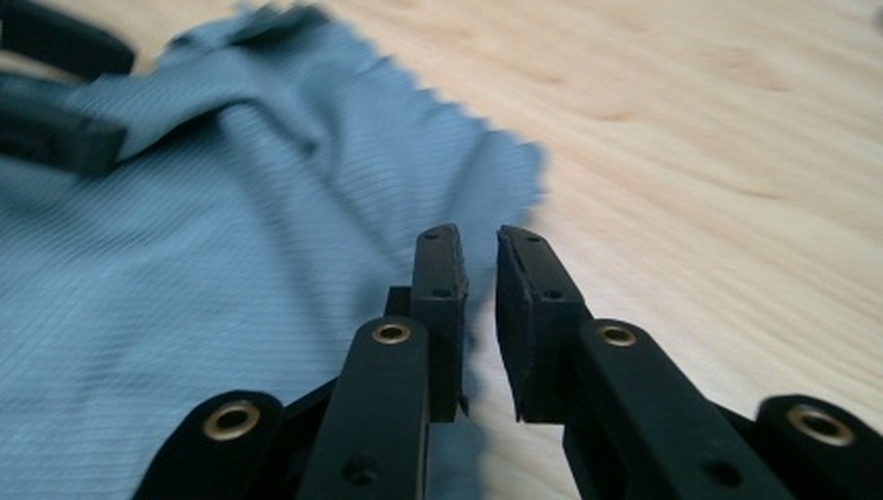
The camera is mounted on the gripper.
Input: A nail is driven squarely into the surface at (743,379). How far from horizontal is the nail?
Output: Approx. 90 deg
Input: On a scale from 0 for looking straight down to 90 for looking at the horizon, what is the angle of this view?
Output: Approx. 29 deg
